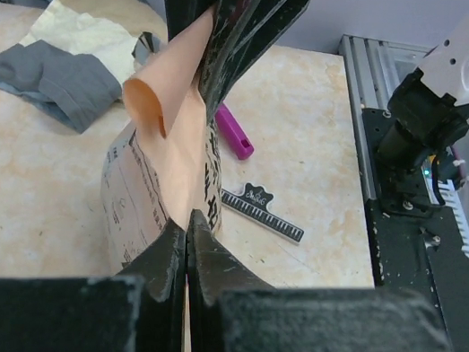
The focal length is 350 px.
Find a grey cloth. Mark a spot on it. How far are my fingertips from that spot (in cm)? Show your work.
Where the fingertips would meet: at (188, 219), depth ≈ 14.9 cm
Grey cloth: at (73, 88), depth ≈ 49.6 cm
Ahead = object depth - fingertip depth = 49.6 - 14.9 = 34.7 cm
Right of the fingertips ≈ -16.2 cm
Down from the fingertips ≈ -14.0 cm
Total distance = √(ahead² + right² + down²) = √(34.7² + (-16.2)² + (-14.0)²) = 40.8 cm
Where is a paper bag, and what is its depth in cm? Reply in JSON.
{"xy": [160, 171], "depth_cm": 12.0}
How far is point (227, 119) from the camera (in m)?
0.508
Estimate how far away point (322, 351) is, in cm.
3.0
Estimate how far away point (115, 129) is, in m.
0.528
